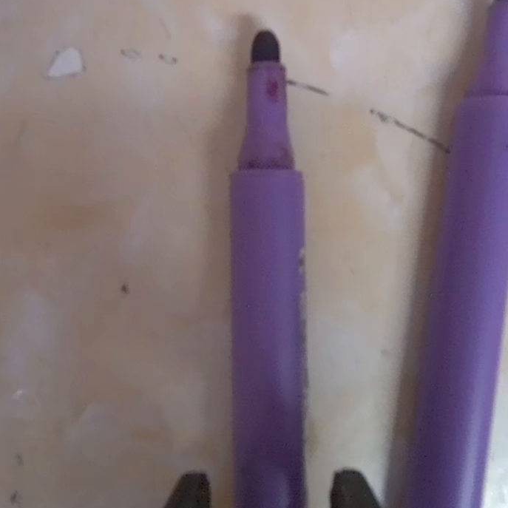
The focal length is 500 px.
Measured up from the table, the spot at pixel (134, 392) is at 0.000 m.
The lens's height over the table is 0.106 m.
